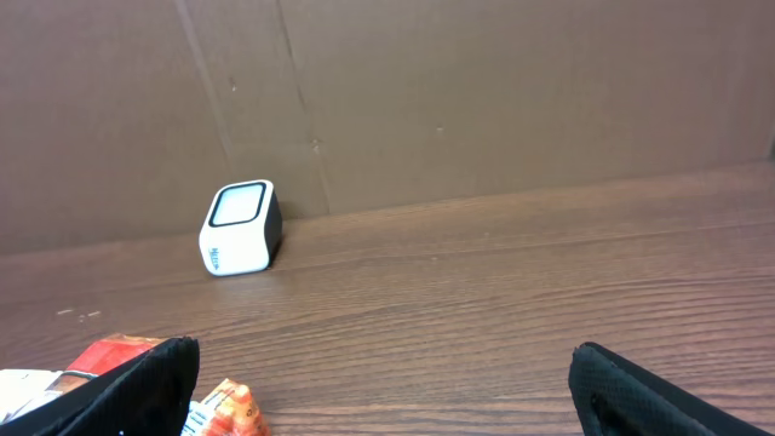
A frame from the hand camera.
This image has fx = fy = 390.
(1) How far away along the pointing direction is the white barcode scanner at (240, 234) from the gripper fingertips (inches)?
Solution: About 15 in.
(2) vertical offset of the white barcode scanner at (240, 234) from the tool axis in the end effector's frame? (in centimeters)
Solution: The gripper should go 16 cm down.
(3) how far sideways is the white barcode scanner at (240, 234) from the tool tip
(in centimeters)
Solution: Should be 19 cm to the left.
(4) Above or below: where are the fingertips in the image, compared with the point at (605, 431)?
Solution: In the image, the fingertips are above the point at (605, 431).
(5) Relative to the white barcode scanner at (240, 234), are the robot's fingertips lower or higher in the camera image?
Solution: The robot's fingertips are lower in the camera image.
